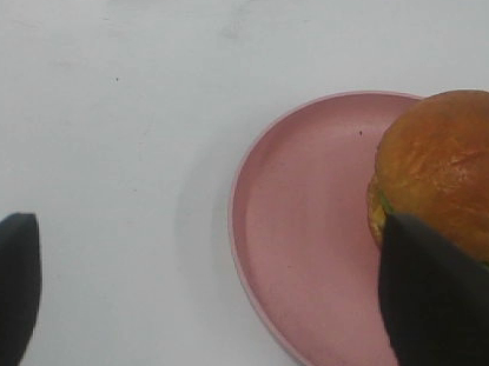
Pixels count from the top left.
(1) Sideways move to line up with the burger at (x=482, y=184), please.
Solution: 13.8 centimeters to the right
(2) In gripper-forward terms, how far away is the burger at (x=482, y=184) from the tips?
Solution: ~15.7 centimeters
